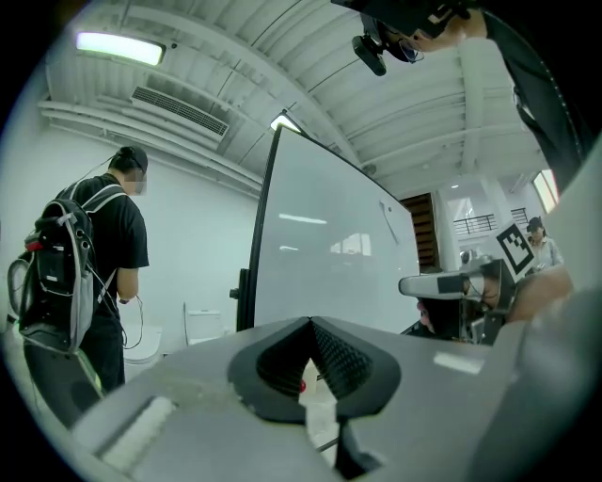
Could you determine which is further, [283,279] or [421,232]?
[421,232]

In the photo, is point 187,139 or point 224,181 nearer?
point 187,139

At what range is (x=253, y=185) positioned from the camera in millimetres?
1916

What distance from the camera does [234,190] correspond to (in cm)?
198.9

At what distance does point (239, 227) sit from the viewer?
2007 millimetres

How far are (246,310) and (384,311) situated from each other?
0.605 m

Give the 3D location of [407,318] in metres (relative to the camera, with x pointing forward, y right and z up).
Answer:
(0.704, 0.645, -0.472)

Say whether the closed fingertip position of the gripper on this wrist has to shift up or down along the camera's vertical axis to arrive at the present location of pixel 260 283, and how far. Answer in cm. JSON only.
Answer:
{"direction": "down", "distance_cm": 4.4}

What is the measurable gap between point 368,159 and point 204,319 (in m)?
3.050

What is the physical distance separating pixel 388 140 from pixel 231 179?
2224 mm

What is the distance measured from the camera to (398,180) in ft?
6.657

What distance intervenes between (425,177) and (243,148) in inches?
109.84

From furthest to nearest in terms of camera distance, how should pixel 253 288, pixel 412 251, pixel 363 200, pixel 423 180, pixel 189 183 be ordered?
pixel 423 180 → pixel 189 183 → pixel 412 251 → pixel 363 200 → pixel 253 288

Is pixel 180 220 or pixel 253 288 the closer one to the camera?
pixel 253 288

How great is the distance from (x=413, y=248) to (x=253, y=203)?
218.1 centimetres

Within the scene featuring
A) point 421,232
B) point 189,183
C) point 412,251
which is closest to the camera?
point 412,251

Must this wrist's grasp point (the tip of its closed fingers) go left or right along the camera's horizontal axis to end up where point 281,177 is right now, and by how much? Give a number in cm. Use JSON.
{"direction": "left", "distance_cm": 7.7}

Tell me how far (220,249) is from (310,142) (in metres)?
1.798

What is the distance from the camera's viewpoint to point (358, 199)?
0.619 m

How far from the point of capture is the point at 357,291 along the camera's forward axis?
501 mm

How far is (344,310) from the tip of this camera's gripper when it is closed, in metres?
0.408

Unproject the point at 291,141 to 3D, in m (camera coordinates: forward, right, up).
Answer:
(0.473, -0.048, 0.386)

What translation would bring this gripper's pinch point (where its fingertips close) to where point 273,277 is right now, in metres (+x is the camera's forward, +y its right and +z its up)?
(0.235, -0.084, -0.033)

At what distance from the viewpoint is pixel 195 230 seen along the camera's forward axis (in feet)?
5.222

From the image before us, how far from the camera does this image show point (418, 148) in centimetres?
139.4

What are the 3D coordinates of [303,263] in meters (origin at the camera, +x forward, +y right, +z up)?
(0.401, -0.001, -0.058)

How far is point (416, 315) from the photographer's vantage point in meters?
0.785
